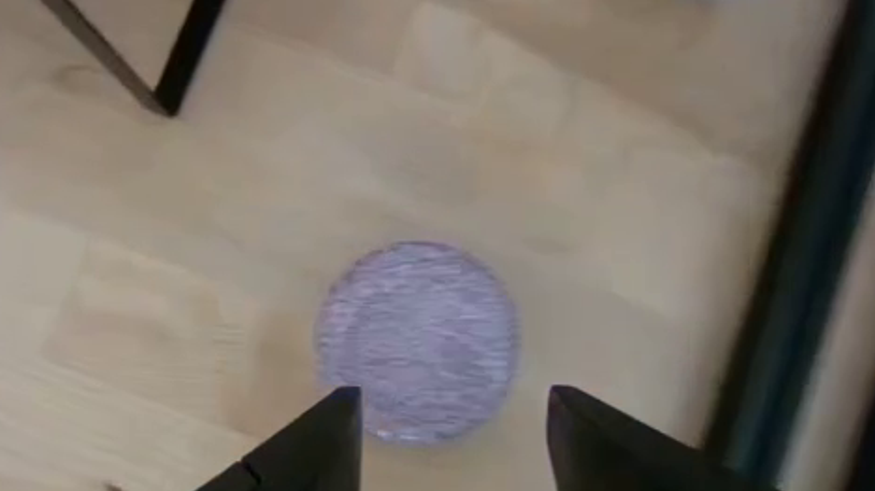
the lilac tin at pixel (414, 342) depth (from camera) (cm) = 18.6
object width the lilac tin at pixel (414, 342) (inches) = 2.4
